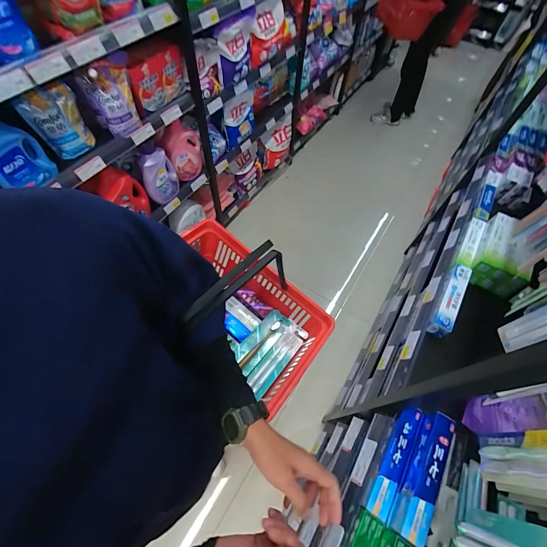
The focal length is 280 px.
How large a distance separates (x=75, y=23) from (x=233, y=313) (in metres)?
0.831

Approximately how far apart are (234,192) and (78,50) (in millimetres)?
1166

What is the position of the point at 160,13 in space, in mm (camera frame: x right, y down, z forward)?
(-347, -798, 863)

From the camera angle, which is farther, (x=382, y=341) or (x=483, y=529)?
(x=382, y=341)

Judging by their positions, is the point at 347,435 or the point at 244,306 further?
the point at 347,435

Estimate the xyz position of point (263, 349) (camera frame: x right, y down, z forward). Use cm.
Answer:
(-2.3, 18.4, 68.0)

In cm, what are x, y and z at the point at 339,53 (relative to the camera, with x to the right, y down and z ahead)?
(46.9, -156.4, 199.4)

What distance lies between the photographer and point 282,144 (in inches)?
74.91

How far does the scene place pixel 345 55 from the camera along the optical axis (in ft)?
6.880

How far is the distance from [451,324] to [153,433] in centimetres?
73.2

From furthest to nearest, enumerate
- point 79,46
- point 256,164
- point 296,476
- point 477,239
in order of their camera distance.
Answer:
point 256,164
point 477,239
point 79,46
point 296,476

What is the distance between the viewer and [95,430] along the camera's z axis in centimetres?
31.0

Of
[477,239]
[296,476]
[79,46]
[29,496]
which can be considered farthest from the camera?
[477,239]

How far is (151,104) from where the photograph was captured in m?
1.004

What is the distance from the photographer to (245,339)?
686mm

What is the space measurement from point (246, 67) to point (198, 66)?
0.830 ft

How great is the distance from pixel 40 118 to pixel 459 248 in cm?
132.1

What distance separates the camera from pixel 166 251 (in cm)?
32.3

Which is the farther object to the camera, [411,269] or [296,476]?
[411,269]

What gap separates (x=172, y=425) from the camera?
368 millimetres

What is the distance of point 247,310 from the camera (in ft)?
2.456

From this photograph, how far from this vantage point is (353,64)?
2.261 m

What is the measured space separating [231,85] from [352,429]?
4.682 feet
